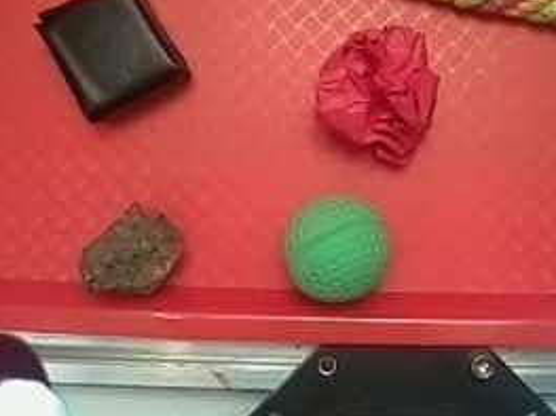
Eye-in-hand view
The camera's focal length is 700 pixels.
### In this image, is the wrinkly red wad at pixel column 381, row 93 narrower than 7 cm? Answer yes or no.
Yes

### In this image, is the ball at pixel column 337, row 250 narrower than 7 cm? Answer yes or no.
Yes

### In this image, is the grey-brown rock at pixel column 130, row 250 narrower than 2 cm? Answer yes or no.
No

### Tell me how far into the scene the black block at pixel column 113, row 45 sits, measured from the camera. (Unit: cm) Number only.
27.4

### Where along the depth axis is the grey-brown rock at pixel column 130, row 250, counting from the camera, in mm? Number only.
275

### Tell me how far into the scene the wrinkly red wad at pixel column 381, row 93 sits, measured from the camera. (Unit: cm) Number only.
26.8

